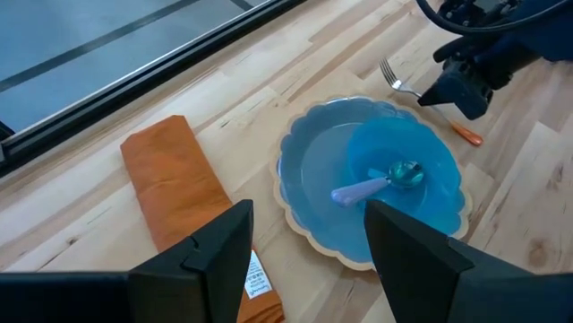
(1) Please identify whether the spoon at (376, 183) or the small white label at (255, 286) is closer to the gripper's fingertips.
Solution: the small white label
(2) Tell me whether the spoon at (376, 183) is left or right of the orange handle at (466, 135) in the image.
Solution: left
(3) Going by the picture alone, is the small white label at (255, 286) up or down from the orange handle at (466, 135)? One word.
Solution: down
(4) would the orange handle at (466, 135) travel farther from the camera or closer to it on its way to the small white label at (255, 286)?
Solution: closer
